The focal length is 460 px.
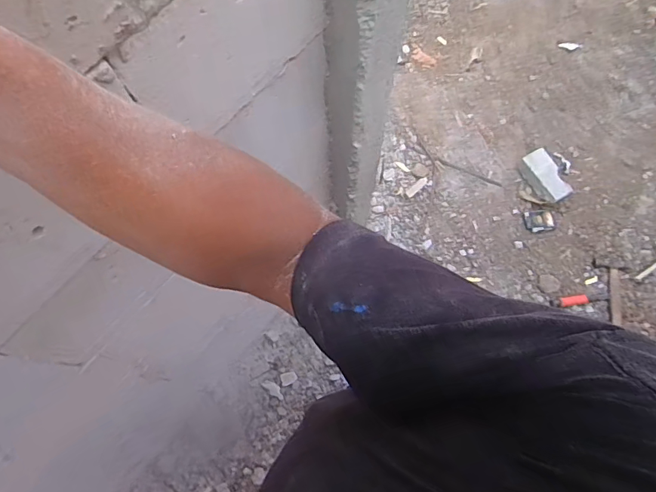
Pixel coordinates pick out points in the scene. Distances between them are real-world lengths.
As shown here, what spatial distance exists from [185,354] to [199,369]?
62 millimetres

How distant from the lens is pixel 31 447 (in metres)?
1.319

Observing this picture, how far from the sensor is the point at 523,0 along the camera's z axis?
1823 mm

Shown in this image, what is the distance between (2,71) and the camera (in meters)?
0.170

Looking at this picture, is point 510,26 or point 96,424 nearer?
point 96,424

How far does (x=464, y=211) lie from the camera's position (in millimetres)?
1590

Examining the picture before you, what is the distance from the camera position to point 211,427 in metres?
1.386

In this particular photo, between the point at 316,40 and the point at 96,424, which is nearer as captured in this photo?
the point at 316,40

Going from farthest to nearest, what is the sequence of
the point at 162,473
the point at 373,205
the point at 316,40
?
the point at 373,205, the point at 162,473, the point at 316,40

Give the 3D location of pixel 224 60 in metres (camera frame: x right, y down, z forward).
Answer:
(-0.116, -0.208, 0.517)

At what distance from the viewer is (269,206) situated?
277 mm

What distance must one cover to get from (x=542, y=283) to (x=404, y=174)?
585mm

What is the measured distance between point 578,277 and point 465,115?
0.692 meters

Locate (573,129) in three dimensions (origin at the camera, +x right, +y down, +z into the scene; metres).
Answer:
(0.882, -0.418, 1.651)

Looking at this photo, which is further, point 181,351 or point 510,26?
point 510,26

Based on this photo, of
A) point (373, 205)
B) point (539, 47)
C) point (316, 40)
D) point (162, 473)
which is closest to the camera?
point (316, 40)

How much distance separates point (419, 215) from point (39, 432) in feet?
4.383

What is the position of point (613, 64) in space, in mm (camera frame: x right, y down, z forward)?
(1072, -682, 1729)

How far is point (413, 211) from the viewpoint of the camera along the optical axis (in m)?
1.586

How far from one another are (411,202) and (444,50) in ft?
2.153

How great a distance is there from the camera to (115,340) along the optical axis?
4.400 feet

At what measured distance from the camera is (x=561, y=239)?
1.539m

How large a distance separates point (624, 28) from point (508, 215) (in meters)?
0.966
